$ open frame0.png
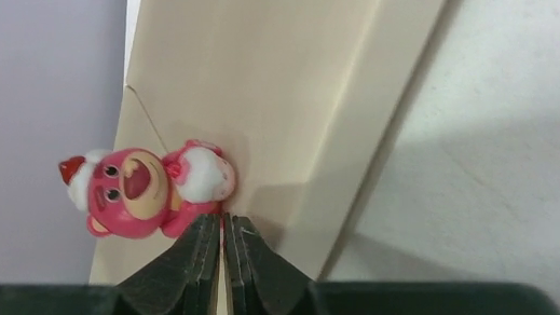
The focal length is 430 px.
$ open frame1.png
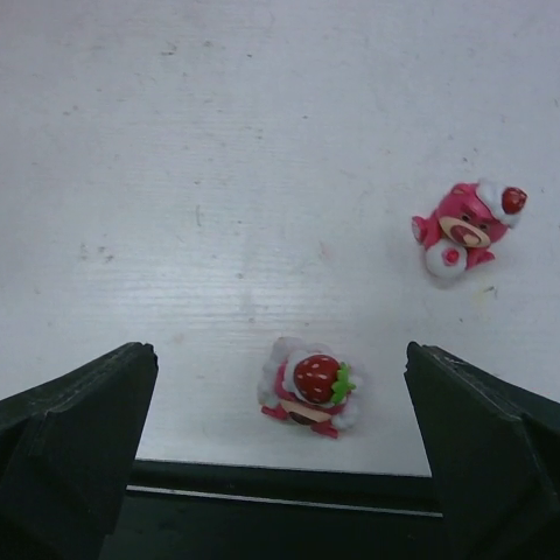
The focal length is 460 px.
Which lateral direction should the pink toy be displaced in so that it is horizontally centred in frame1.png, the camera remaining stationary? left
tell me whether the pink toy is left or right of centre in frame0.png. left
